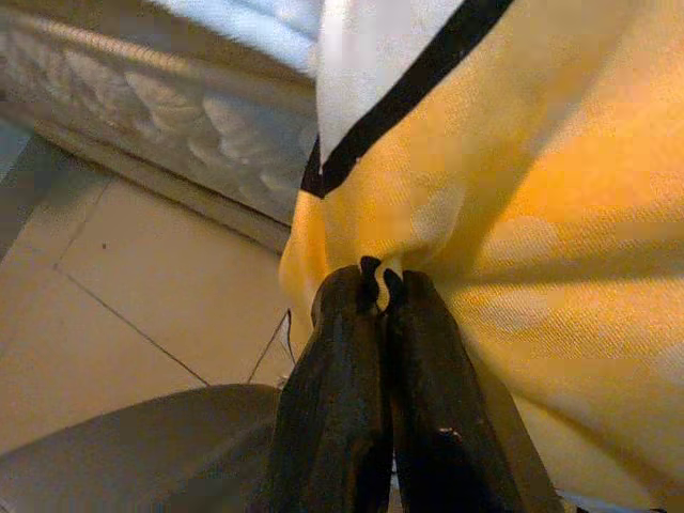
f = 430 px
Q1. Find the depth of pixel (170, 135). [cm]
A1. The camera is separated from pixel (170, 135) by 36.5 cm.

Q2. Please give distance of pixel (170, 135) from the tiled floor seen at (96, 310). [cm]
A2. Measured point to point, pixel (170, 135) and the tiled floor seen at (96, 310) are 62.8 cm apart.

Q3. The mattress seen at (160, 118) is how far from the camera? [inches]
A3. The camera is separated from the mattress seen at (160, 118) by 12.9 in.

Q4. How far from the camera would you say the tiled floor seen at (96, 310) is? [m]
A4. The range from the camera to the tiled floor seen at (96, 310) is 0.852 m.

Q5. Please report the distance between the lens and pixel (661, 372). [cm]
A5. Pixel (661, 372) lies at roughly 7.9 cm from the camera.

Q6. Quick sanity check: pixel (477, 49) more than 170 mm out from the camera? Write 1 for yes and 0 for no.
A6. 0

